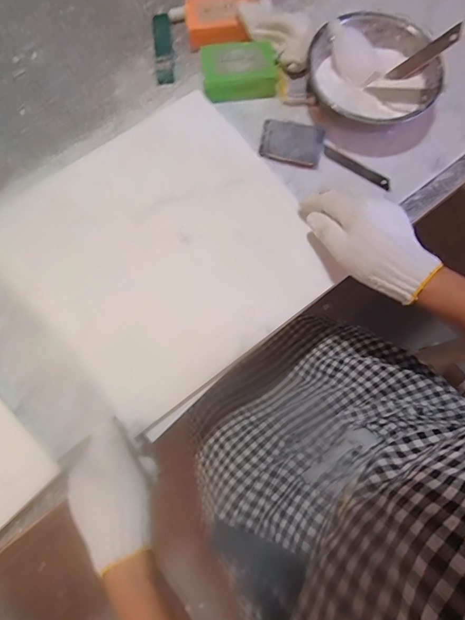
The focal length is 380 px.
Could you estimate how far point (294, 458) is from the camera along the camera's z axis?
403mm

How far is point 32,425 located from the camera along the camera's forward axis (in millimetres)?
387

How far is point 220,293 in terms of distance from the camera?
41.8 cm

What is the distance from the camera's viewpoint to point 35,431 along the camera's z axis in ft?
1.263

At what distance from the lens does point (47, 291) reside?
0.418 meters

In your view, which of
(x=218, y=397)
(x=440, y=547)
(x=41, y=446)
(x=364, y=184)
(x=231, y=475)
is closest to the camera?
(x=440, y=547)

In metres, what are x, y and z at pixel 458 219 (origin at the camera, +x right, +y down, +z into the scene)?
(0.811, -0.322, 1.366)

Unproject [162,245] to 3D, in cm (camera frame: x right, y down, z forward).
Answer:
(-7.9, -7.2, 43.9)

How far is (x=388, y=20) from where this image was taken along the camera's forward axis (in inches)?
19.49

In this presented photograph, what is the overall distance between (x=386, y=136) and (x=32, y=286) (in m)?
0.462

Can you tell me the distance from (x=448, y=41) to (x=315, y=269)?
1.054 ft

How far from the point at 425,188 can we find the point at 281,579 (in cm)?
47.0

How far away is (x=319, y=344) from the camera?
533 millimetres

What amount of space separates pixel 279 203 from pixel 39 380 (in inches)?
12.92

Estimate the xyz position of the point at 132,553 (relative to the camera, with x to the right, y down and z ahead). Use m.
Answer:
(-0.077, 0.188, 0.288)

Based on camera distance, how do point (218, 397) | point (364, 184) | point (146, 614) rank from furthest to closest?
1. point (218, 397)
2. point (364, 184)
3. point (146, 614)

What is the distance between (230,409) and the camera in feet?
1.720

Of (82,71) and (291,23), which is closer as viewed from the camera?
(291,23)

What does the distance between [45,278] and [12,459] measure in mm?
188

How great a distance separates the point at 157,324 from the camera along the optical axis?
412 mm

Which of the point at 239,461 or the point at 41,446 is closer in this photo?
the point at 41,446

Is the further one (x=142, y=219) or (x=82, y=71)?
(x=82, y=71)

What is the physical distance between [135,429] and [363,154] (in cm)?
42.6
